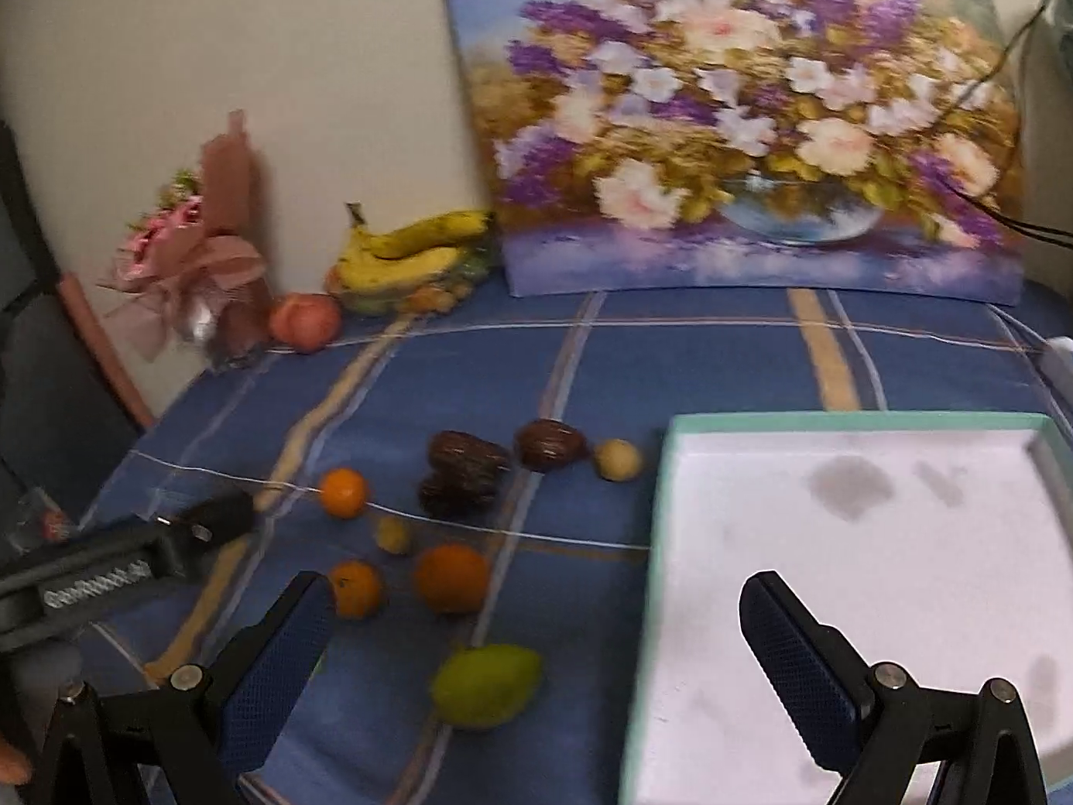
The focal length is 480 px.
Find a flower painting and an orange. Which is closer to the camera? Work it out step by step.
Flower painting: at (721, 104), depth: about 32.7 cm
Orange: at (450, 575), depth: about 23.1 cm
Comparison: 23.1 < 32.7
Closer to the camera: orange
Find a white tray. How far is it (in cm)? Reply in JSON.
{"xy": [901, 557], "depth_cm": 19.1}
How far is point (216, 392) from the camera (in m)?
0.56
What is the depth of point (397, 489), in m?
0.33
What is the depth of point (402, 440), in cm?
36.5
